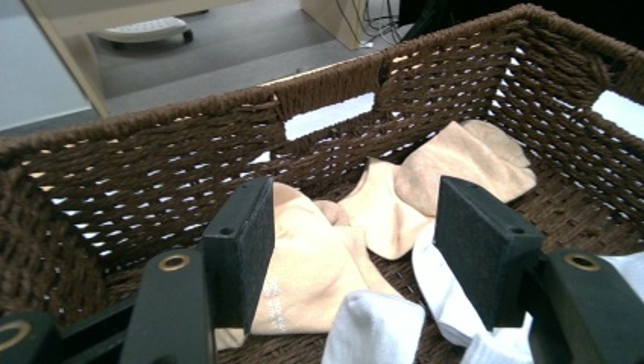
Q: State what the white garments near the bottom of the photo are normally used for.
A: covering the feet
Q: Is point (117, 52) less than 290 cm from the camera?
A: yes
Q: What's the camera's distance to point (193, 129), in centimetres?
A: 19.7 cm
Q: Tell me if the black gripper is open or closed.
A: open
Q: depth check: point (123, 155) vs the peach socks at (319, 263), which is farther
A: the peach socks at (319, 263)
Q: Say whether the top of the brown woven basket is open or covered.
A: open
